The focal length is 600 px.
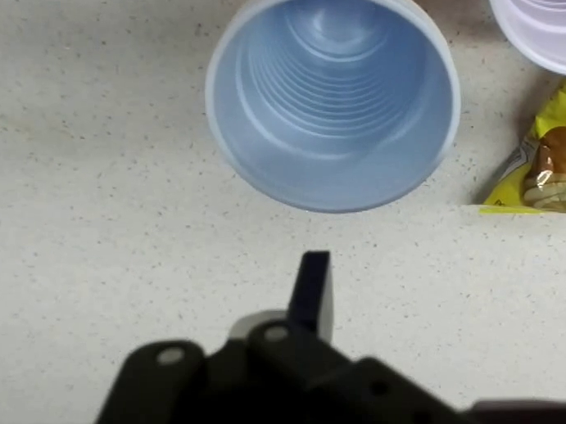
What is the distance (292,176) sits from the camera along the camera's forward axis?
0.250 meters

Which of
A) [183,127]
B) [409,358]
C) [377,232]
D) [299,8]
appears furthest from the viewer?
[409,358]

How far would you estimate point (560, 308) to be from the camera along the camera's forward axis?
0.440 m

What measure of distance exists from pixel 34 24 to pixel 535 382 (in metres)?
0.456

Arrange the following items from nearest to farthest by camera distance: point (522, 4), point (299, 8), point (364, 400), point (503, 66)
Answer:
1. point (364, 400)
2. point (522, 4)
3. point (299, 8)
4. point (503, 66)

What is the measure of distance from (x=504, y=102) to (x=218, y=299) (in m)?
0.254

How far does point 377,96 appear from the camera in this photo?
0.906ft

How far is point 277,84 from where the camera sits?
270 millimetres

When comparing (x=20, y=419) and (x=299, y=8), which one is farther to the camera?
(x=20, y=419)

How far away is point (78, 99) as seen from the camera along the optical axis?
0.373 meters

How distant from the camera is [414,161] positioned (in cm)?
24.4

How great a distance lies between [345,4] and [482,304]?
0.850 feet

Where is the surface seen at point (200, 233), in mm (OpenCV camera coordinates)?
(-55, 15, 427)

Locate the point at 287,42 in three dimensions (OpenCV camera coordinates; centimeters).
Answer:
(0.3, -8.3, 29.6)

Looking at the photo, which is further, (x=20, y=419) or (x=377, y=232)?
(x=20, y=419)

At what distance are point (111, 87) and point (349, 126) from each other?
16.2 cm

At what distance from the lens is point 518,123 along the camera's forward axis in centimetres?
35.0

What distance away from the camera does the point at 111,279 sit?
1.524 feet

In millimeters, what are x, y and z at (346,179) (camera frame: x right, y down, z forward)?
(27, -14, 253)

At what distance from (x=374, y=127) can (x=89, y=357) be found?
36.1 centimetres

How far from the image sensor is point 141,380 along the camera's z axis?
107 millimetres

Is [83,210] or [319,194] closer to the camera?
[319,194]

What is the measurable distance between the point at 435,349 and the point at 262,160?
0.990 feet
